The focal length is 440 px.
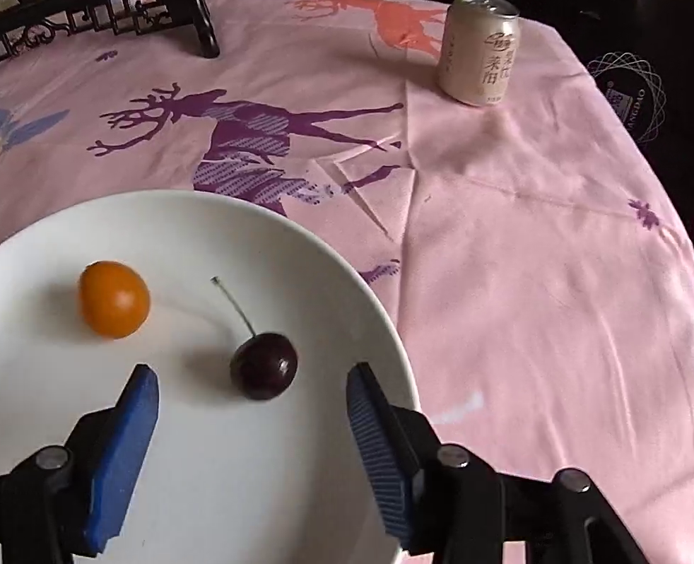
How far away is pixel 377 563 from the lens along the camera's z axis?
5.21 inches

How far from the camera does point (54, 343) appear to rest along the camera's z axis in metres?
0.188

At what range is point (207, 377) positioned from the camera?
0.626 ft

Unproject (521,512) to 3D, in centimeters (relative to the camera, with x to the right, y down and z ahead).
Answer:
(3.8, 4.6, 7.5)

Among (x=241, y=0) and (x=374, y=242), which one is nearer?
(x=374, y=242)

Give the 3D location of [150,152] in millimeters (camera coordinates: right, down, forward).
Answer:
(-136, -93, 276)

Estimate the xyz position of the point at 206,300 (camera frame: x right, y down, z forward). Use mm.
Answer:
(-70, 10, 210)

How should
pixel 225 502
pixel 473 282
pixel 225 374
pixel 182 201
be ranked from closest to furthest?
1. pixel 225 502
2. pixel 225 374
3. pixel 182 201
4. pixel 473 282

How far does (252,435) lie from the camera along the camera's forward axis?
178 mm

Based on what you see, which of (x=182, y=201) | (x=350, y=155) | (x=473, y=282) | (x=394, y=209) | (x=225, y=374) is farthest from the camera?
(x=350, y=155)

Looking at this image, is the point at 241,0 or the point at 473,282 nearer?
the point at 473,282

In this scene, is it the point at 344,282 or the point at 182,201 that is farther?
the point at 182,201

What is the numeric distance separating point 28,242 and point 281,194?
153 mm

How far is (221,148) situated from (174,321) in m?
0.138

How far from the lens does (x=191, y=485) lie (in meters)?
0.163

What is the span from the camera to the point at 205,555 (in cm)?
14.7

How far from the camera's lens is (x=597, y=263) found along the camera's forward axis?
0.819ft

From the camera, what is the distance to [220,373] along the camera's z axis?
0.192m

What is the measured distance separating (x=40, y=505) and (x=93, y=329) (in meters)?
0.145

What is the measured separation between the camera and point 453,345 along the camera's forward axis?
0.709 feet

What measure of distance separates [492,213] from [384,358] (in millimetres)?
138

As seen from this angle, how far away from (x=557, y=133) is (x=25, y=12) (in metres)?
0.535

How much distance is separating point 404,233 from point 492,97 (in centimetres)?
18.1
